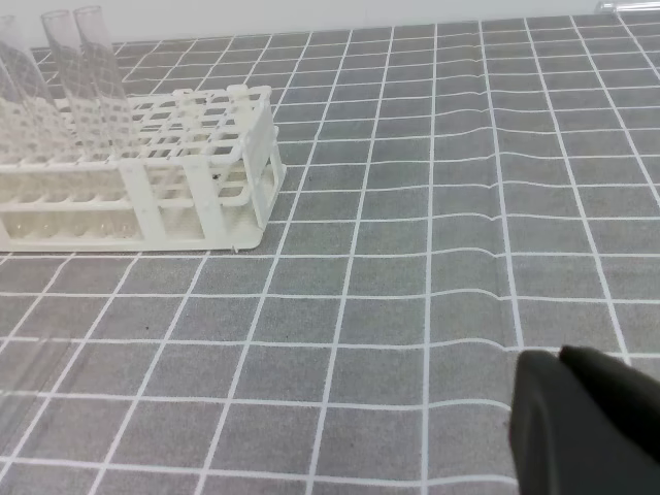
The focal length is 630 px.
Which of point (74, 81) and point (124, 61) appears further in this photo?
point (124, 61)

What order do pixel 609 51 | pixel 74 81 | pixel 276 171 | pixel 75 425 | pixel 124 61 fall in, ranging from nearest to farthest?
pixel 75 425 < pixel 74 81 < pixel 276 171 < pixel 609 51 < pixel 124 61

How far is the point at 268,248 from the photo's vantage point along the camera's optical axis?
40.7cm

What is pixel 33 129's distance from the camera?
1.331 feet

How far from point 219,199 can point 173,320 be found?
7.8 centimetres

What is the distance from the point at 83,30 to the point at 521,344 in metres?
0.293

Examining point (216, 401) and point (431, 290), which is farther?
point (431, 290)

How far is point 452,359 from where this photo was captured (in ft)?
1.019

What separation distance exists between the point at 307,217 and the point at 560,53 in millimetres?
346

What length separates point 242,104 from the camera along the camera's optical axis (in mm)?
428

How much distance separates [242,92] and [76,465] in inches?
10.48

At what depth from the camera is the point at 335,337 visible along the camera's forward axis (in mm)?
335

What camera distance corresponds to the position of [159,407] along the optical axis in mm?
311

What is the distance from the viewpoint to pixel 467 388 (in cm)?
29.5

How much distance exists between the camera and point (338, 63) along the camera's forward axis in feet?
2.154

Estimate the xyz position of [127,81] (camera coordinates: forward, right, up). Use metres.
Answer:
(0.683, -0.207, 0.198)

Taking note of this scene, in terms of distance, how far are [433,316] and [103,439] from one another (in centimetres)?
17.7

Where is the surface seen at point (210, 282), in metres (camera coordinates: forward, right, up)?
(0.386, -0.066, -0.011)

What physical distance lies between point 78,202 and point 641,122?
416mm

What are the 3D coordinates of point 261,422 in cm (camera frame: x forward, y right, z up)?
(29.7, -2.7, -7.4)

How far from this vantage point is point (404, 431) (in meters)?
0.282

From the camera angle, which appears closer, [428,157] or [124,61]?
[428,157]

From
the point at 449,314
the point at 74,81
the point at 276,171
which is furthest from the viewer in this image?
the point at 276,171
